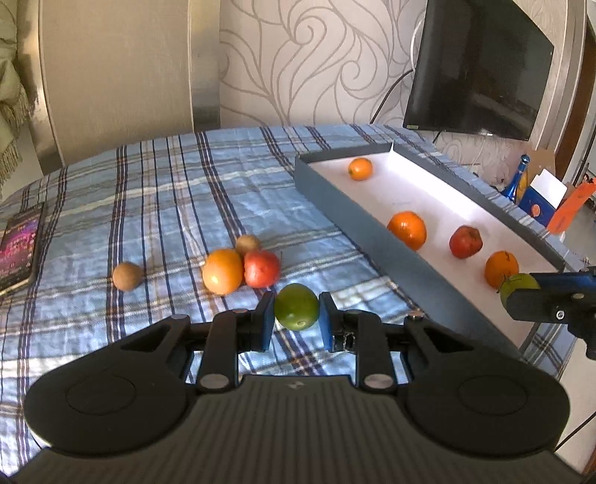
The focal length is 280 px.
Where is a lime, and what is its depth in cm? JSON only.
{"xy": [297, 303], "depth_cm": 14.2}
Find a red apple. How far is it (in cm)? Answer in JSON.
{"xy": [466, 241], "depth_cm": 23.2}
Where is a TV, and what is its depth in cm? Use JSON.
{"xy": [483, 66], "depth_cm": 58.6}
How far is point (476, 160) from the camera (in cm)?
99.4
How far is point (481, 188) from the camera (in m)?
0.401
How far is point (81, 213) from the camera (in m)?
0.270
